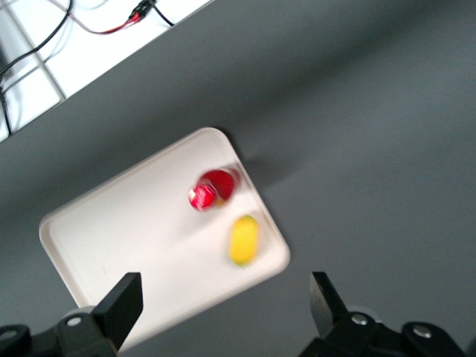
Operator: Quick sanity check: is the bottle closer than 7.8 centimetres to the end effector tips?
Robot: nope
